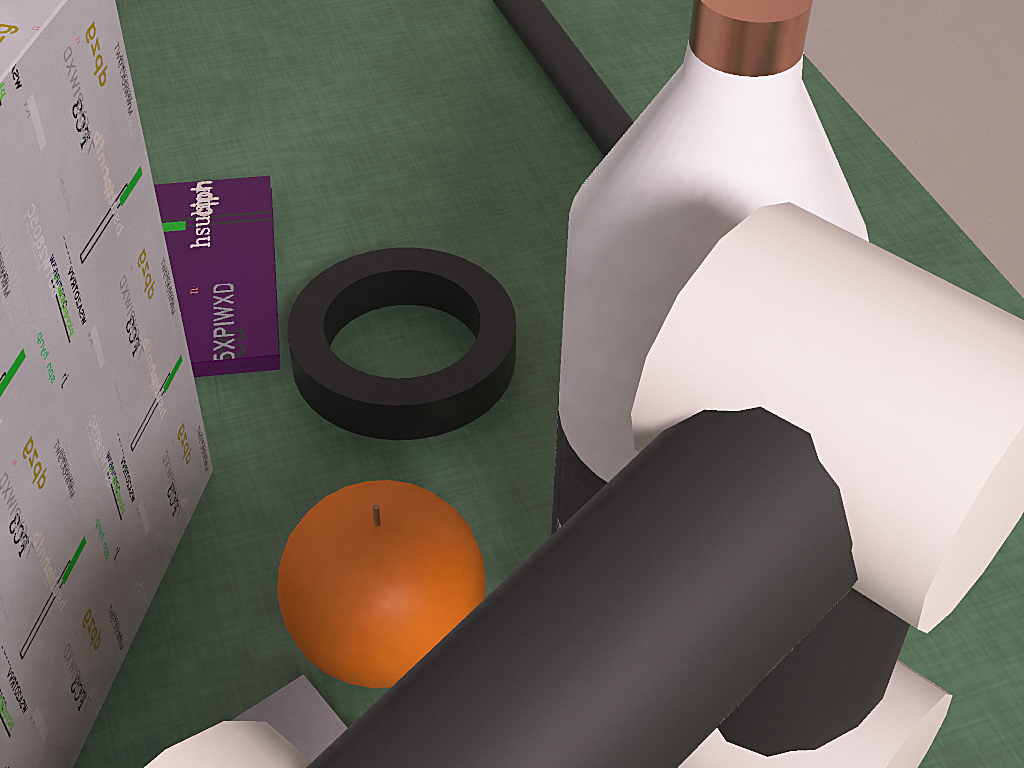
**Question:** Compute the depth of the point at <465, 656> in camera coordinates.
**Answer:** approx. 28.0 centimetres

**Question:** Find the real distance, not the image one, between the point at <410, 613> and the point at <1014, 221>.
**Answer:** approx. 162.2 centimetres

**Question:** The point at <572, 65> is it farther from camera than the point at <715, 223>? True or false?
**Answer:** true

